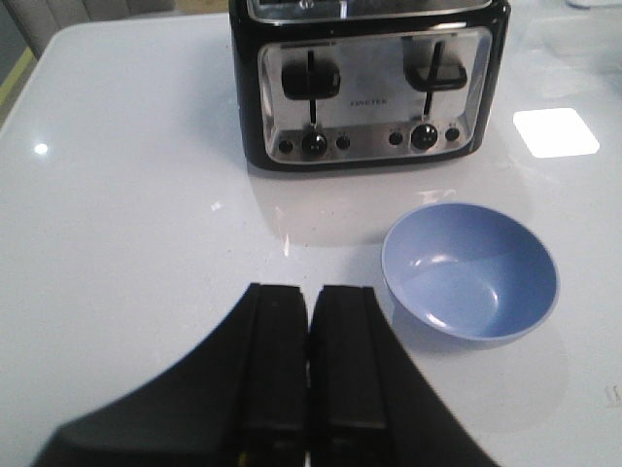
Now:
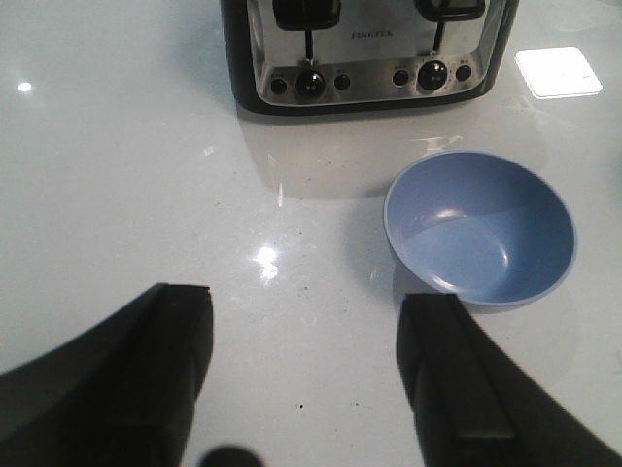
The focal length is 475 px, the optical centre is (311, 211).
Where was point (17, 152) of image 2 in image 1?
[48, 206]
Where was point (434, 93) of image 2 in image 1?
[427, 152]
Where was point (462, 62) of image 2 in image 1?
[450, 125]
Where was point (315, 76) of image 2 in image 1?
[318, 137]
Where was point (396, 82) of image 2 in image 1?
[391, 142]
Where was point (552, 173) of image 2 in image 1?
[538, 223]
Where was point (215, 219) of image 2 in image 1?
[226, 265]
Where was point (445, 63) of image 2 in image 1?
[435, 126]
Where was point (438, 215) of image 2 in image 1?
[433, 260]
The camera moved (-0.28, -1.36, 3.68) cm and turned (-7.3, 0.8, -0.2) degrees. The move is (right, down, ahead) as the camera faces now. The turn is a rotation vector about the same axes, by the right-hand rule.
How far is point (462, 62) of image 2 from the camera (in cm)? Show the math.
Match in image 1: (450, 125)
Lens distortion: small
Without the rotation = (450, 125) rotated by (7.3, -0.8, 0.2) degrees = (448, 62)
Disparity in x = 448 - 462 = -14 px
Pixels from centre = 448 - 311 = 137 px
Depth = (focal length · move right - pixels from centre · move ahead) / disparity = (475 · (-0.28) - 137 · 3.68) / (-14) = (-133 - 504.16) / (-14) = -637.16 / (-14) = 45.5 cm
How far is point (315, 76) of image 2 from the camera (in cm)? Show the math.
Match in image 1: (318, 137)
Lens distortion: small
Without the rotation = (318, 137) rotated by (7.3, -0.8, 0.2) degrees = (312, 73)
Disparity in x = 312 - 315 = -3 px, too small to triangulate
Estimated depth ≈ 44.1 cm
